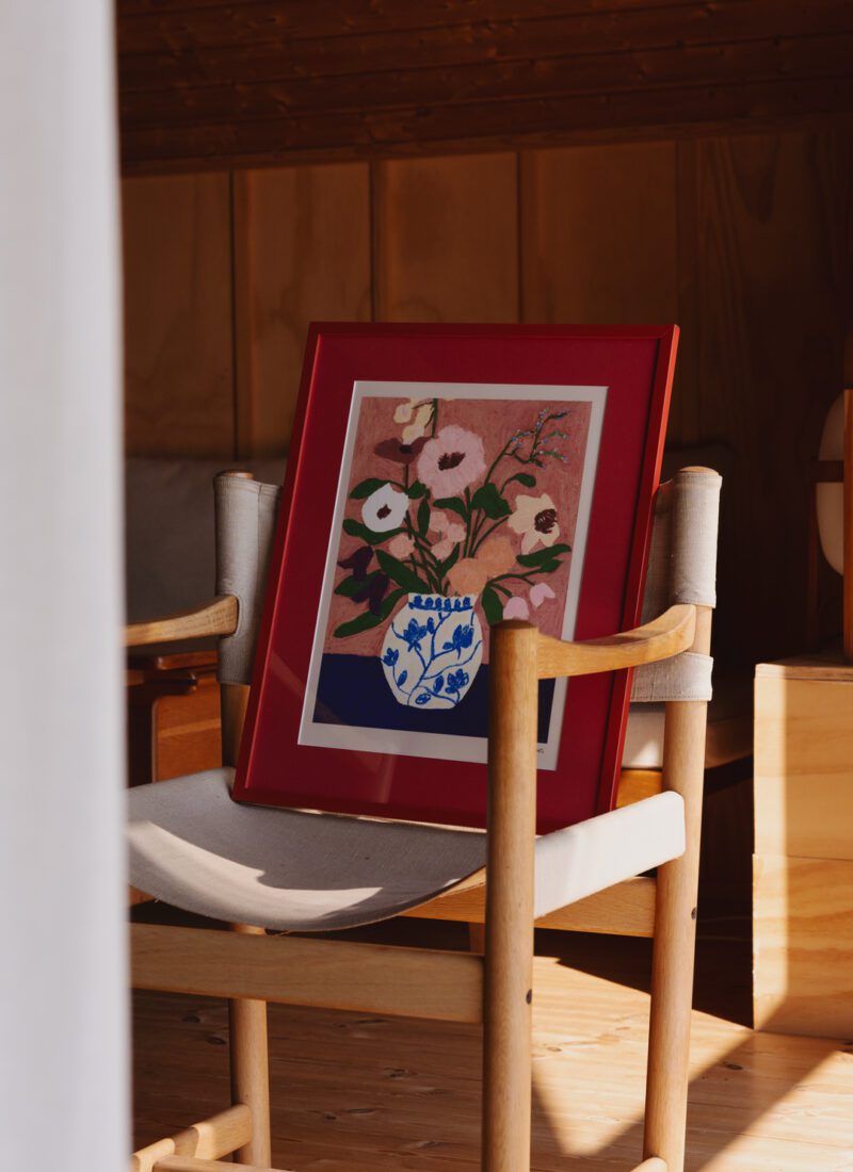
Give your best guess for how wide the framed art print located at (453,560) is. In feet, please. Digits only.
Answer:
1.3
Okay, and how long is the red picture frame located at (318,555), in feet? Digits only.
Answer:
1.9
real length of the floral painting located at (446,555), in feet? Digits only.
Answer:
1.4
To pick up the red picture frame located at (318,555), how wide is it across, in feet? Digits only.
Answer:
1.3
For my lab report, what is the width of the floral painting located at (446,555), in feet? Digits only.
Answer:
0.9
